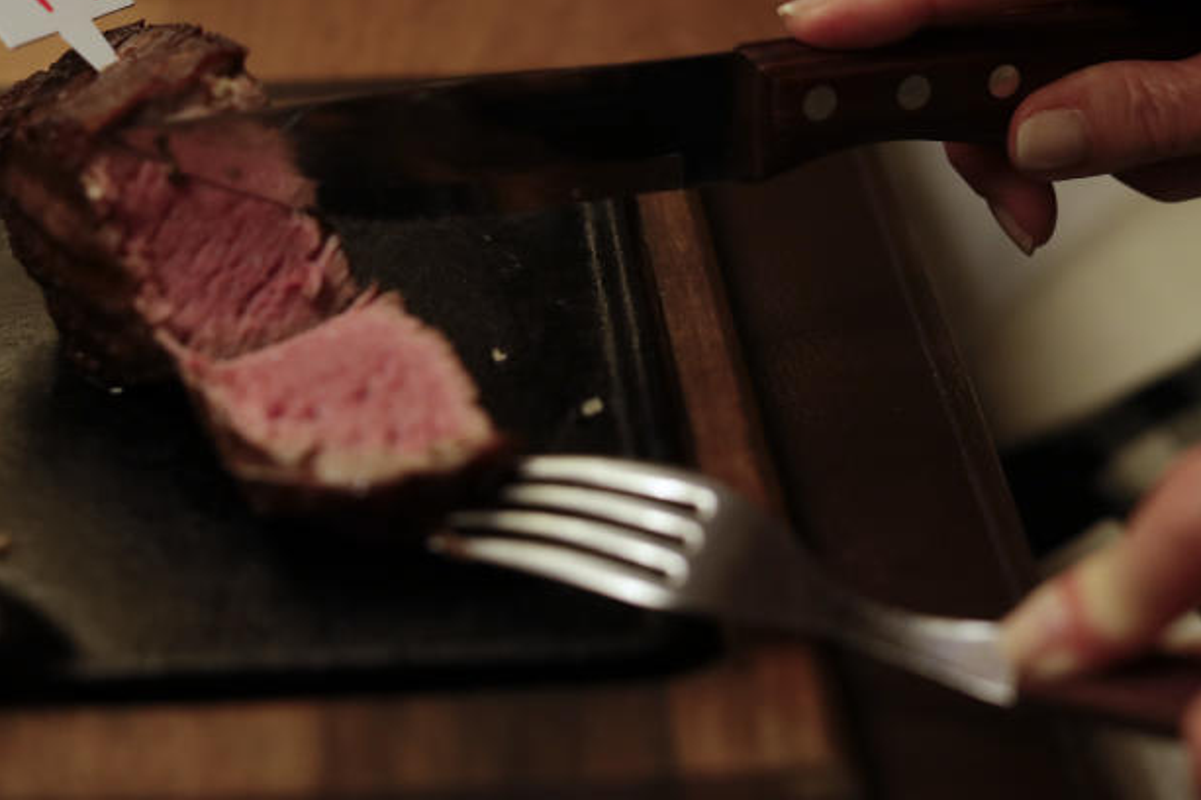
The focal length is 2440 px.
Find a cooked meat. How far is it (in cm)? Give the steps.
Pixel: (220, 279)
Endpoints: (20, 83), (443, 479)
Size in pixels = √((443 - 20)² + (479 - 83)²) = 579 px
Real size ≈ 13.5 cm
Depth = focal length × real size / size in pixels = 2440 × 13.5 / 579 = 56.9 cm
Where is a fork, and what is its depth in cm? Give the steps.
Pixel: (765, 579)
Endpoints: (453, 514), (1182, 708)
Size in pixels = √((1182 - 453)² + (708 - 514)²) = 754 px
Real size ≈ 16.0 cm
Depth = focal length × real size / size in pixels = 2440 × 16.0 / 754 = 51.8 cm
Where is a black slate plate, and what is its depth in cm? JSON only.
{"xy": [191, 536], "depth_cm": 53.9}
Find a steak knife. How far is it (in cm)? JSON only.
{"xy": [661, 112], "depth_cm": 59.0}
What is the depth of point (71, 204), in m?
0.560
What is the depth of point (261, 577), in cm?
52.9
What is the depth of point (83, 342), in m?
0.572
